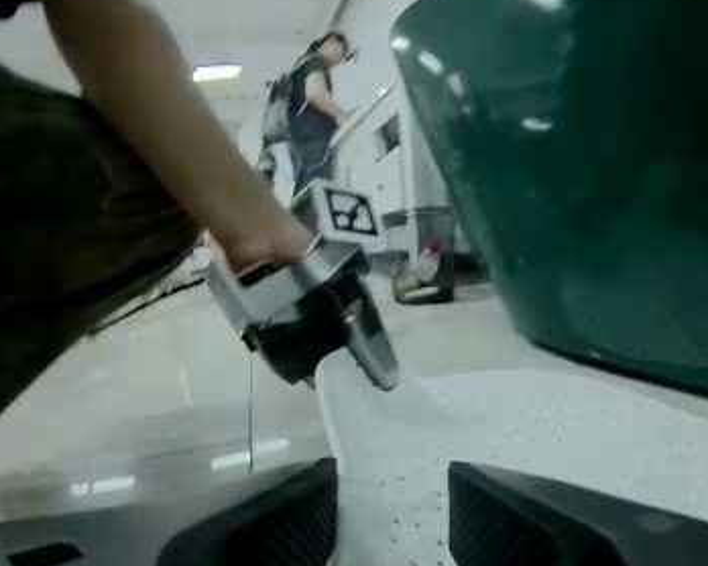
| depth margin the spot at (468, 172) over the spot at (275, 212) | 20.5 centimeters |
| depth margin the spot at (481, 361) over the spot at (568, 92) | 16.3 centimeters |
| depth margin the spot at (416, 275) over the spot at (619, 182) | 68.1 centimeters |
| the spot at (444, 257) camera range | 89.9 centimeters |
